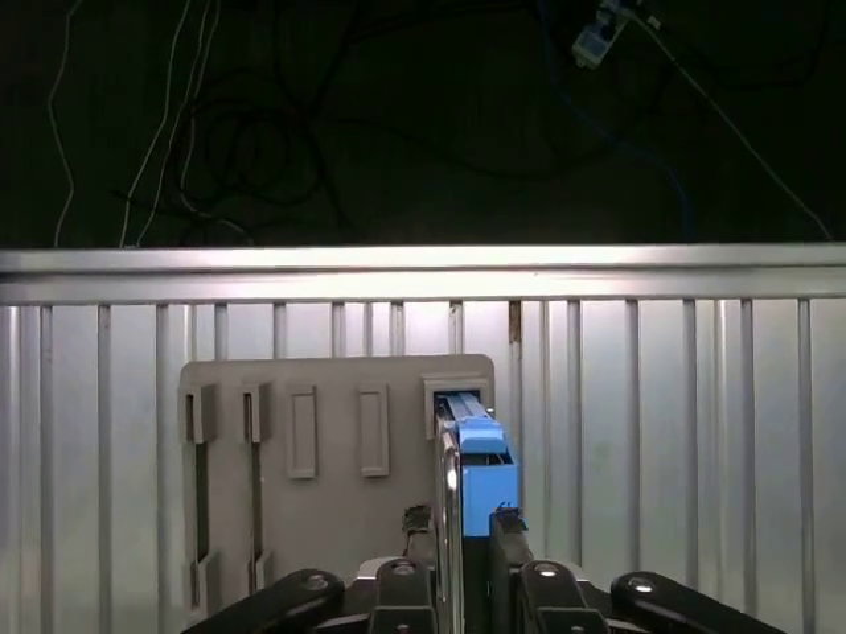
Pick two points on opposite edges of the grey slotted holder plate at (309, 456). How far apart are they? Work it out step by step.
Physical span: about 14.3 cm
Edge pixels: (335, 359), (343, 576)
Span in the image = sqrt((343 - 335)^2 + (576 - 359)^2) = 217 px
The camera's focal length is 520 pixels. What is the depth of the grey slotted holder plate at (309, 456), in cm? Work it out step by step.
Distance = focal length * physical span / span in the image = 520 * 14.3 / 217 = 34.3 cm
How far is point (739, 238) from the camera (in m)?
1.179
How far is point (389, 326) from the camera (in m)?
0.352
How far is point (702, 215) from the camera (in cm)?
117.6
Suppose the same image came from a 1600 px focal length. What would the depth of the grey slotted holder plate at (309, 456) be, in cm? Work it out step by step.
Distance = focal length * physical span / span in the image = 1600 * 14.3 / 217 = 105.4 cm
